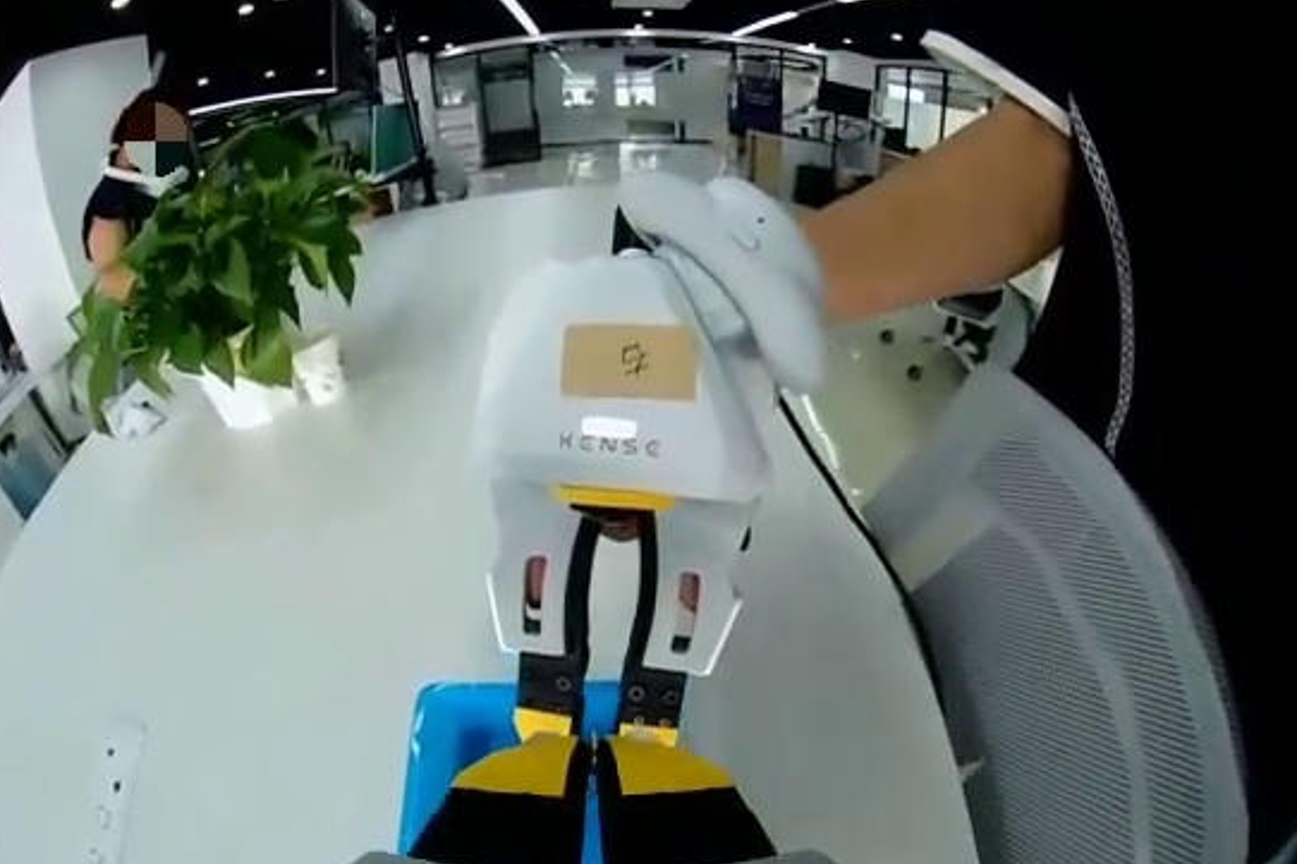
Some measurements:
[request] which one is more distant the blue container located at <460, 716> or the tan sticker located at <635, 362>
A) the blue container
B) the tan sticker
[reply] A
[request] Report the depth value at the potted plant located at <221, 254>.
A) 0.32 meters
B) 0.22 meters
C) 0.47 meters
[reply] A
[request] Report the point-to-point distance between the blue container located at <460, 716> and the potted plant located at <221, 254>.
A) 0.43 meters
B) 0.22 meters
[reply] A
